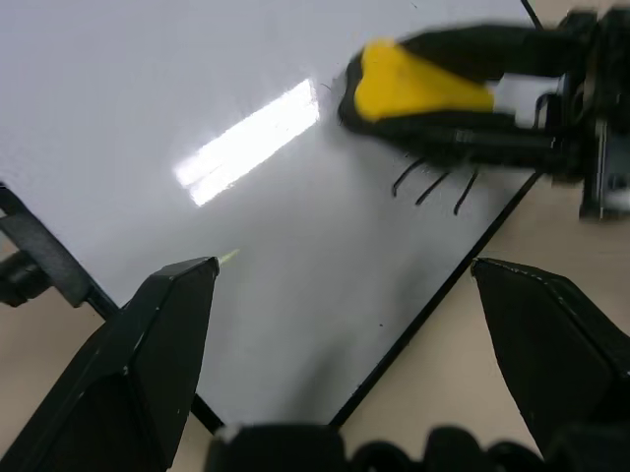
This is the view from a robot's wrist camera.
[INFO] the drawings at 433,181 ↔ the eraser at 413,83 distance (millimeters): 47
[INFO] the spot at pixel 359,105 depth (from camera) (millimeters): 148
[INFO] the spot at pixel 359,105 to the spot at pixel 205,21 straight line (millimeters): 67
[INFO] more remote of the drawings at 433,181 and the eraser at 413,83: drawings
[INFO] the spot at pixel 606,214 camera distance (millimeters): 124
[INFO] camera depth of the spot at pixel 165,218 (millimeters): 131
[INFO] farther from camera (the spot at pixel 422,162 vs the spot at pixel 344,402): spot at pixel 422,162
